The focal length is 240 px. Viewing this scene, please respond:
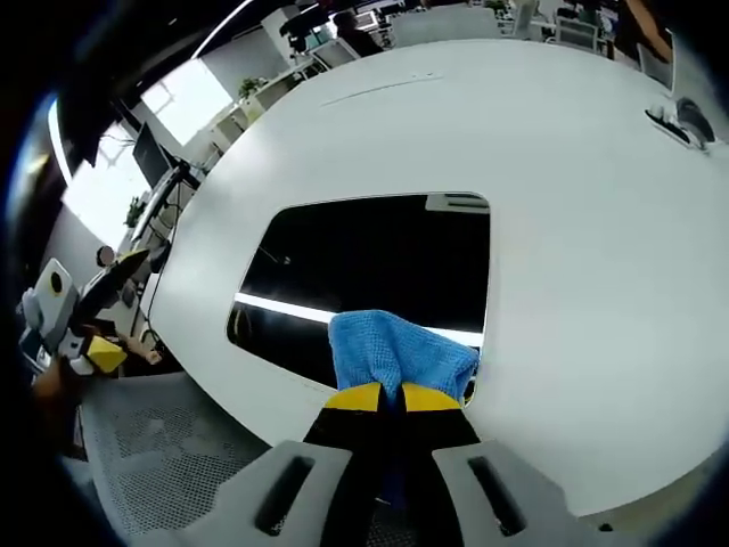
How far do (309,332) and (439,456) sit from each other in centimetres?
13.6

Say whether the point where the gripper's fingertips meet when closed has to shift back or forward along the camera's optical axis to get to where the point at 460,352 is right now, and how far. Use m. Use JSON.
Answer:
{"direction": "back", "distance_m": 0.019}

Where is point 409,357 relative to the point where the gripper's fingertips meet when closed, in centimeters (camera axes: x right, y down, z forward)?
(0.5, -1.5, -1.1)

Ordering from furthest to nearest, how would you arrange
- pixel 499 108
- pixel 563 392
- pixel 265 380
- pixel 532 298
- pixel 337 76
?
pixel 337 76 → pixel 499 108 → pixel 265 380 → pixel 532 298 → pixel 563 392

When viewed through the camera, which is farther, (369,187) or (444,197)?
(369,187)

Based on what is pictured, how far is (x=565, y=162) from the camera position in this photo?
16.0 cm

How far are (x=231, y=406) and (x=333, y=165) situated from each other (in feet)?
0.948

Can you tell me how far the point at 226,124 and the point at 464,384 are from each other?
5434 mm

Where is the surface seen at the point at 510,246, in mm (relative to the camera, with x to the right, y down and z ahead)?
(93, -21, 147)

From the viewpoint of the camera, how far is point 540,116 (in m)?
0.200

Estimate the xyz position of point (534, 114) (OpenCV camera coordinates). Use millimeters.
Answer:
(203, -211, 205)

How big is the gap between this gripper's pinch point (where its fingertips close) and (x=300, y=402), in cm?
7.8

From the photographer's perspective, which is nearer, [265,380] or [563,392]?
[563,392]

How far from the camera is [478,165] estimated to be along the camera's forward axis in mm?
191

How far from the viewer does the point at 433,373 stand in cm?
10.7

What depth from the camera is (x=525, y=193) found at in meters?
0.162

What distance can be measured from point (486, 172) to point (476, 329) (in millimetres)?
142

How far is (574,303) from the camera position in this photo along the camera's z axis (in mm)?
114

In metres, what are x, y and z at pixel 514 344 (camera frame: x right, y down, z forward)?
(0.080, 0.039, 0.120)

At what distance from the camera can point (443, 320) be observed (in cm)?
13.9

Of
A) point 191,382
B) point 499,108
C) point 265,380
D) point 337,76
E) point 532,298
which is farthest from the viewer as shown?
point 337,76

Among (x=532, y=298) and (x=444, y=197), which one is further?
(x=444, y=197)

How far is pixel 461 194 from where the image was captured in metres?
0.178

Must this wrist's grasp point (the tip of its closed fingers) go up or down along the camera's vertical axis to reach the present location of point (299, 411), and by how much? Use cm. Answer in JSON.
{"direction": "down", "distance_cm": 4.1}

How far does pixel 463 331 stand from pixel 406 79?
0.510 m

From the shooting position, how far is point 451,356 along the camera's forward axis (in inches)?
4.30

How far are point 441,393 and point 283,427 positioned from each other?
0.128m
